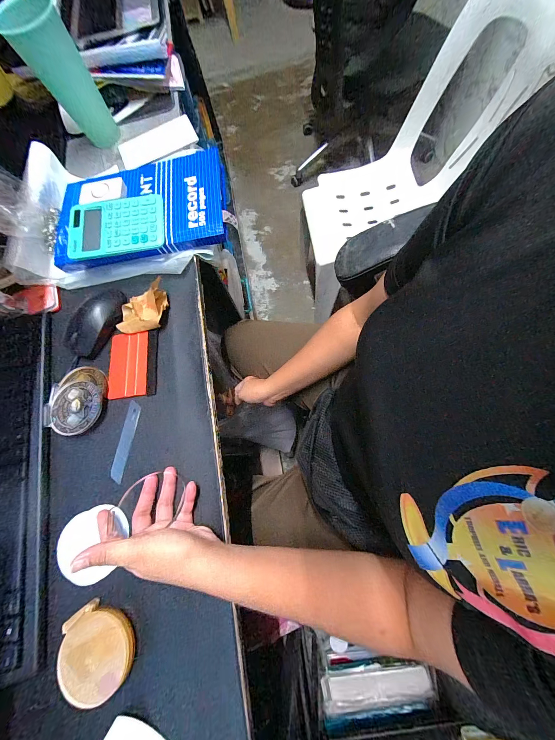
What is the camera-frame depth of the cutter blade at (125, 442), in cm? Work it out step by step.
Edges: (137, 401), (114, 482)
Physical size across the view ≈ 11.2 cm
Size in the image = √((137 - 114)² + (482 - 401)²) = 84 px
Focal length ≈ 270 px
Distance from the camera = focal length · physical size / size in the image = 270 · 11.2 / 84 = 36.0 cm
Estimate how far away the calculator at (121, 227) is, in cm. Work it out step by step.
Edges: (67, 235), (164, 221)
Physical size across the view ≈ 15.4 cm
Size in the image = √((164 - 67)² + (235 - 221)²) = 98 px
Distance from the camera = focal length · physical size / size in the image = 270 · 15.4 / 98 = 42.4 cm
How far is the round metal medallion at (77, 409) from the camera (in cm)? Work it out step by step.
Edges: (44, 409), (102, 409)
Physical size across the view ≈ 8.1 cm
Size in the image = 102 - 44 = 58 px
Distance from the camera = focal length · physical size / size in the image = 270 · 8.1 / 58 = 37.7 cm
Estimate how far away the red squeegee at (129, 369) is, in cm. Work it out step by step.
Edges: (131, 334), (131, 398)
Physical size across the view ≈ 9.2 cm
Size in the image = 398 - 334 = 64 px
Distance from the camera = focal length · physical size / size in the image = 270 · 9.2 / 64 = 38.8 cm
